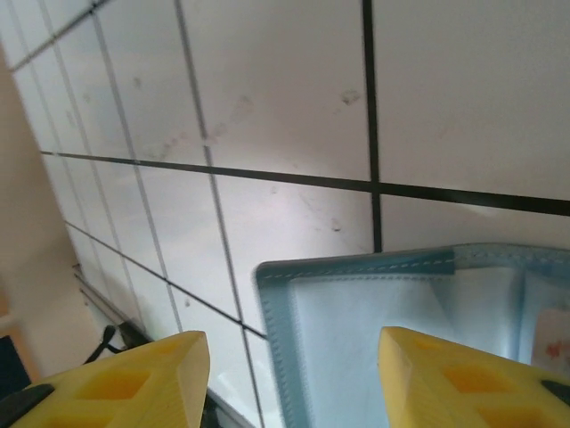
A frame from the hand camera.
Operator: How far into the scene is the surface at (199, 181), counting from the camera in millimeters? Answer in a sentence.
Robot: From the viewpoint of this photo, the surface at (199, 181) is 202mm away.
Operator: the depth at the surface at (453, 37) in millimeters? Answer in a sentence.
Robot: In camera coordinates, the surface at (453, 37) has a depth of 89mm.
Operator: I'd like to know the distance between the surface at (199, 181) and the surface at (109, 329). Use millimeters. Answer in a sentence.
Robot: The surface at (199, 181) and the surface at (109, 329) sit about 311mm from each other.
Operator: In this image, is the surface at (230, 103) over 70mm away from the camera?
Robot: Yes.
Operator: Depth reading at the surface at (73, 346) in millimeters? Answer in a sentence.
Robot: The range from the camera to the surface at (73, 346) is 611mm.
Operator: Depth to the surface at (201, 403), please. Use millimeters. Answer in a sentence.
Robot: From the look of it, the surface at (201, 403) is 87mm from the camera.
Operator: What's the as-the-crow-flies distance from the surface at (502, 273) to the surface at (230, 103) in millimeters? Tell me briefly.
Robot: Straight-line distance, the surface at (502, 273) to the surface at (230, 103): 126mm.
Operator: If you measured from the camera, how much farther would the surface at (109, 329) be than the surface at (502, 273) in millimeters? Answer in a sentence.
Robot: With the surface at (502, 273) set to zero depth, the surface at (109, 329) sits at 324mm.
